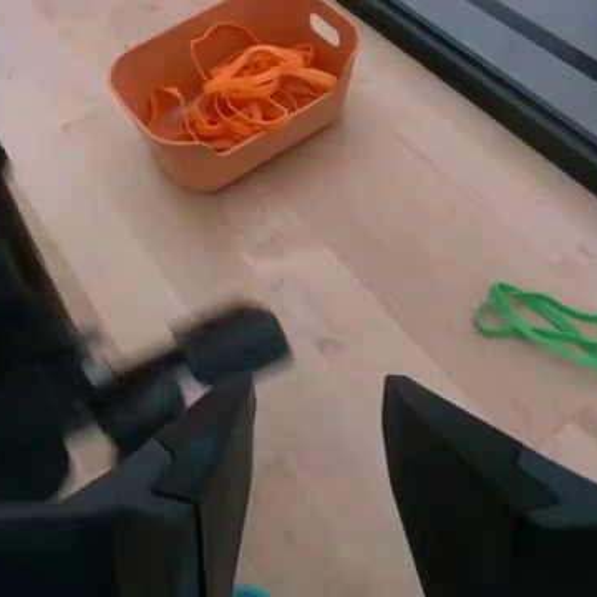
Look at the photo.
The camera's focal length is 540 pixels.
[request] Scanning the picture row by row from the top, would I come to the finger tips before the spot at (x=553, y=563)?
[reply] yes
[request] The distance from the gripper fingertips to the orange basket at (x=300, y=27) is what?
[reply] 34.9 centimetres
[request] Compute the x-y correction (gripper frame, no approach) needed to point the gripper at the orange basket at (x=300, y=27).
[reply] 0.8 centimetres to the right / 10.4 centimetres up
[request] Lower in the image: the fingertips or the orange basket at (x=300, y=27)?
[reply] the fingertips
